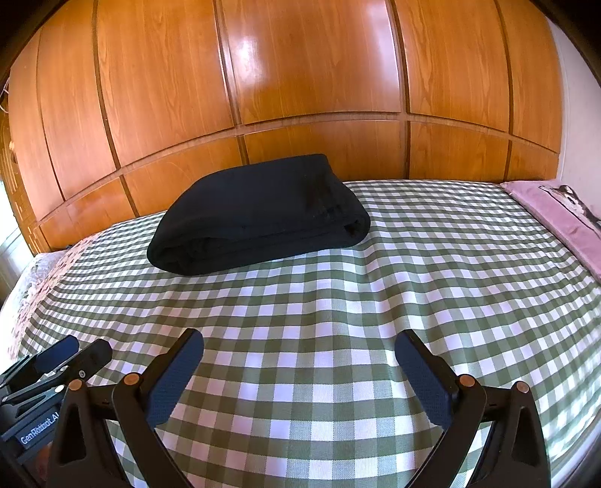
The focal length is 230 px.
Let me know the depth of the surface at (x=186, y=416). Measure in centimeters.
13.4 centimeters
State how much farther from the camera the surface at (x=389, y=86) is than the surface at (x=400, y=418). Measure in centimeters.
27.2 centimeters
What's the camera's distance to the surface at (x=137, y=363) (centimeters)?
16.8 centimeters
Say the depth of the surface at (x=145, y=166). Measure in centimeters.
49.0 centimeters
